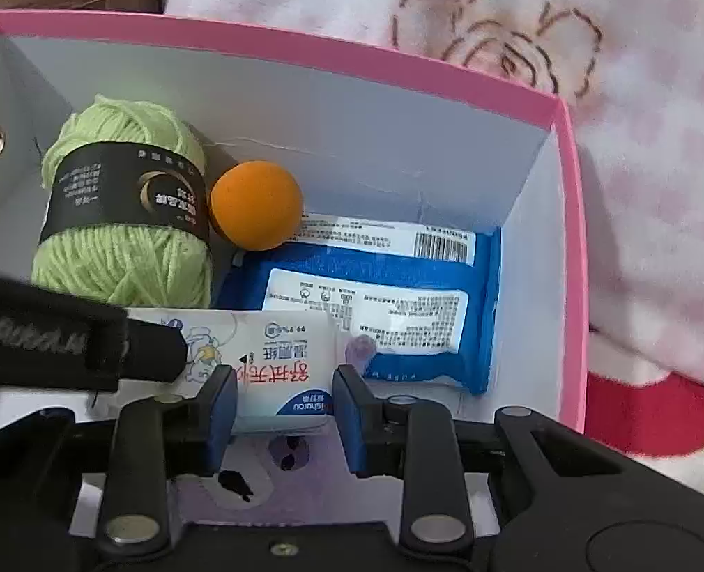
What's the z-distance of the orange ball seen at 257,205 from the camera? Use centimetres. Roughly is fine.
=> It's roughly 19 cm from the lens.
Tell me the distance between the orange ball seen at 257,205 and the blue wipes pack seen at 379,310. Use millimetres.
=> Best guess: 61 mm.
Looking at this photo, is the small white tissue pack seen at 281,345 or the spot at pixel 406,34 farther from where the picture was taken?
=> The spot at pixel 406,34 lies farther out.
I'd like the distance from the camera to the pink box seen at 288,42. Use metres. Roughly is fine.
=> Its depth is about 0.17 m.
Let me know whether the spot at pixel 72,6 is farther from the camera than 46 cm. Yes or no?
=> No.
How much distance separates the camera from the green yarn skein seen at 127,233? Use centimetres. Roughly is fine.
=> I'd say 16 cm.
